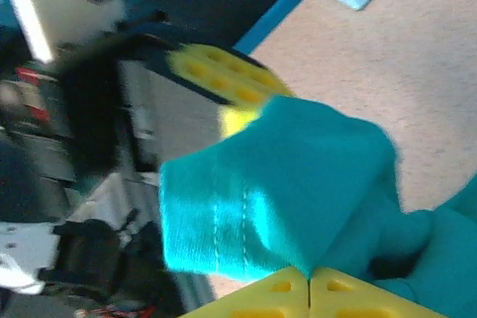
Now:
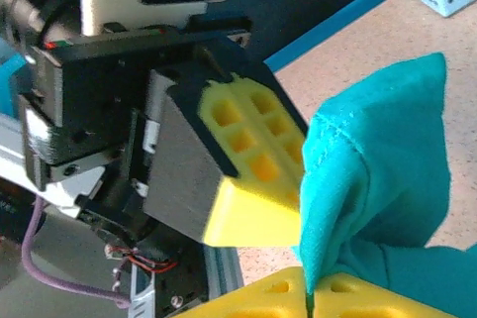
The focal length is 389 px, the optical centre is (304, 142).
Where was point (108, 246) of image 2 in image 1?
[80, 311]
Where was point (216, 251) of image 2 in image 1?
[189, 282]
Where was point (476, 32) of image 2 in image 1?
[388, 20]
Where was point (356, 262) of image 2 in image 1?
on the gripper
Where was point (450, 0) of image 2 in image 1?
out of view
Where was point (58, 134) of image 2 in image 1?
moved
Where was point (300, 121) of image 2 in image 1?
moved
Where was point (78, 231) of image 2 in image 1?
[48, 298]
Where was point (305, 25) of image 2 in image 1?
[230, 40]
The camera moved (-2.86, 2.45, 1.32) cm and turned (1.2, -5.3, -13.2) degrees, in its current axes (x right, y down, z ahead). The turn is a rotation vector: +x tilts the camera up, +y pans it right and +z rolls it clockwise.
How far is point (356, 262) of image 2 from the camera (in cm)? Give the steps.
Match in image 1: it moves with the camera, so can't triangulate
Depth by eye ≈ 9.6 cm
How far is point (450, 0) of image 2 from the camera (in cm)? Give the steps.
Match in image 1: out of view, so can't triangulate
Depth by eye ≈ 52.6 cm
